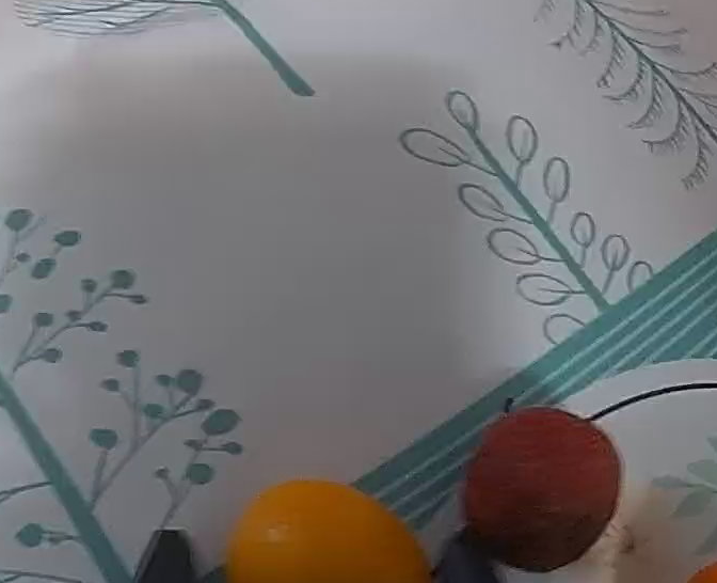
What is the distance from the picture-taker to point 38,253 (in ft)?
0.47

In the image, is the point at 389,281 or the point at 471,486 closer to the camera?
the point at 471,486

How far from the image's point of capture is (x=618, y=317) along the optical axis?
0.510 feet

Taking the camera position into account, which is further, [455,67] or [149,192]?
[455,67]

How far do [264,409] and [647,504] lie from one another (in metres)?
0.09

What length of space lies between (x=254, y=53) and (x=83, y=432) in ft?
0.36

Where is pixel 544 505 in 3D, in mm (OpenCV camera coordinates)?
(34, 37, 109)

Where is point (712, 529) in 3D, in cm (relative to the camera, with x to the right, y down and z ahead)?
(8.9, 5.5, 13.8)

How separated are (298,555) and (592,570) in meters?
0.07

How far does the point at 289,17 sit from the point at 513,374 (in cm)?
11.7

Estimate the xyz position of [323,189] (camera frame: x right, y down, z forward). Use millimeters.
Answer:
(-8, -25, 157)

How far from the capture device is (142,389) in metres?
0.13

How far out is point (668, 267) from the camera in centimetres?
16.4

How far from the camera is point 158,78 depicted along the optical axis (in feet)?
0.54

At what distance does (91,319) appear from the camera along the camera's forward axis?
137mm

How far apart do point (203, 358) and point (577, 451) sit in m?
0.08

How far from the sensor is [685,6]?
212mm

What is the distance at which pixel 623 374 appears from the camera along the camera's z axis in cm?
15.0

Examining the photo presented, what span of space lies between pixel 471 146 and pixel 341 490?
0.324 feet

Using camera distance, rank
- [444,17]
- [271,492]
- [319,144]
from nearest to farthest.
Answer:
[271,492]
[319,144]
[444,17]

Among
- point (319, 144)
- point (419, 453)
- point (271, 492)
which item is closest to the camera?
point (271, 492)

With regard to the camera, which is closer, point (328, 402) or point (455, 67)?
point (328, 402)

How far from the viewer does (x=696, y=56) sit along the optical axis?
0.20m
